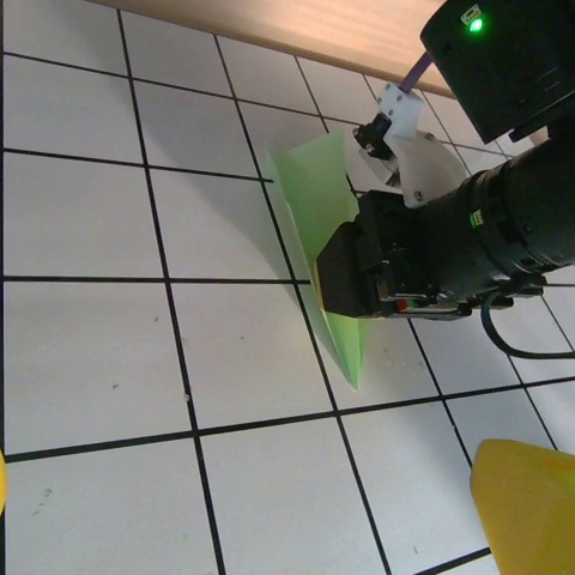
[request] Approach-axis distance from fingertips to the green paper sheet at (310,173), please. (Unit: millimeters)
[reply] 334 mm from the fingertips.
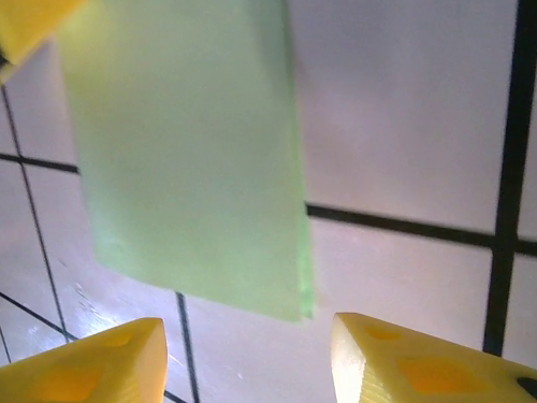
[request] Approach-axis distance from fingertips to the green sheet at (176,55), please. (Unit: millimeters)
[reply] 59 mm from the fingertips.
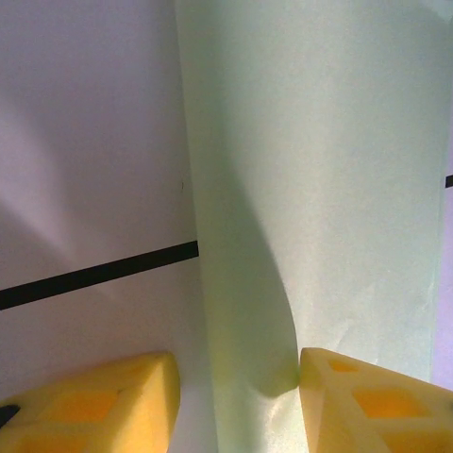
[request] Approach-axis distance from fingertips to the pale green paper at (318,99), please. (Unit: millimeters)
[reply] 31 mm from the fingertips.
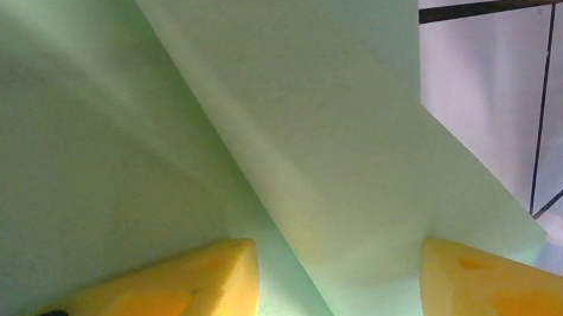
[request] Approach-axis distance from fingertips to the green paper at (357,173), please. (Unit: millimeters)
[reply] 9 mm from the fingertips.
